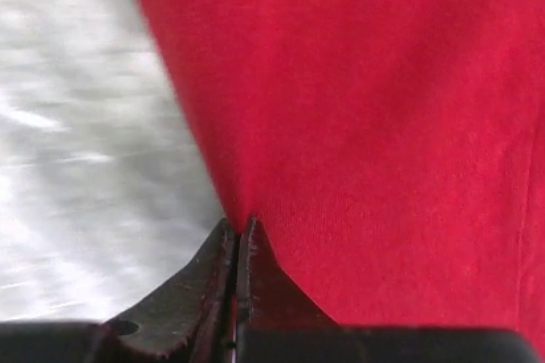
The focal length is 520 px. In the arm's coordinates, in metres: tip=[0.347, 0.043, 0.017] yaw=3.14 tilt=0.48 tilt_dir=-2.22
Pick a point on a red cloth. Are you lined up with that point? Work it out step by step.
Red cloth: at (417, 44)
Spot straight below the gripper: (236, 223)
Gap right in the picture ~ 0.051 m
Gap up in the picture ~ 0.048 m
Picture right, in the arm's axes = (cos(yaw), sin(yaw)) = (cos(3.14), sin(3.14)) = (-1.000, 0.002)
Picture up, in the arm's axes = (-sin(yaw), cos(yaw)) = (-0.002, -1.000)
Move = gap right * picture right + gap up * picture up = 0.051 * (-1.000, 0.002) + 0.048 * (-0.002, -1.000) = (-0.051, -0.048) m
Target = tip + move = (0.347, 0.043) + (-0.051, -0.048) = (0.296, -0.005) m
Distance to move = sqrt((-0.051)**2 + (-0.048)**2) = 0.070 m
Lined up (within 0.02 m)? 0.070 >= 0.02, so no
